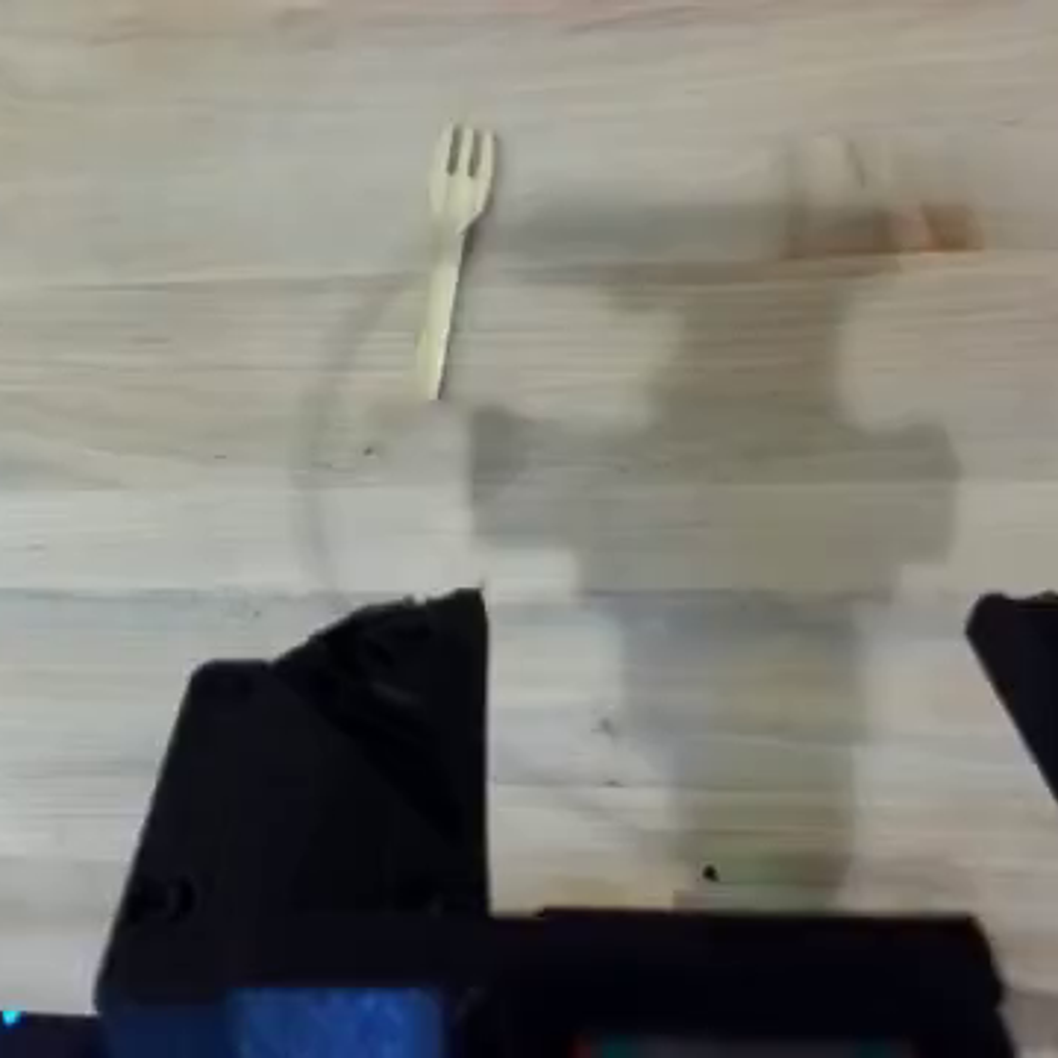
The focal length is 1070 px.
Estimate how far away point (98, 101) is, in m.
0.46
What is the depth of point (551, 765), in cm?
48.1
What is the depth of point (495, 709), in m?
0.48
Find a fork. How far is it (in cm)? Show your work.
Position in the image: (468, 145)
Edges: (426, 391), (469, 130)
Size in pixels = √((469 - 426)² + (391 - 130)²) = 265 px
Real size ≈ 10.7 cm
Depth = focal length × real size / size in pixels = 1070 × 10.7 / 265 = 43.2 cm
